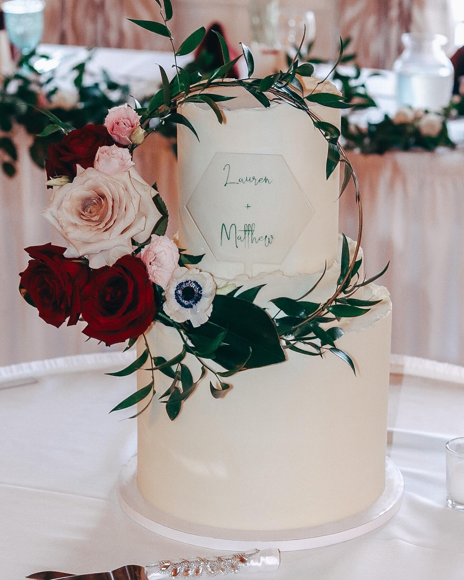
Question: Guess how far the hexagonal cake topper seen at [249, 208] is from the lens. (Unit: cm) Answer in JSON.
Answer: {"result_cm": 101.5}

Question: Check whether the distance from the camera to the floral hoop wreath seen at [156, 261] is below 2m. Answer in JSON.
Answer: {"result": true}

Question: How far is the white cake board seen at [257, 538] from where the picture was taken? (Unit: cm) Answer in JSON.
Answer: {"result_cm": 101.7}

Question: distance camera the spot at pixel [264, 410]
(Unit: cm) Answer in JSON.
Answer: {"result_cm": 101.0}

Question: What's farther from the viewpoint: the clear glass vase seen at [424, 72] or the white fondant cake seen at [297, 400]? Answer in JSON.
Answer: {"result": "clear glass vase"}

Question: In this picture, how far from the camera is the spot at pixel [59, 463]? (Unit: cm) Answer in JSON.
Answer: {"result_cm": 114.9}

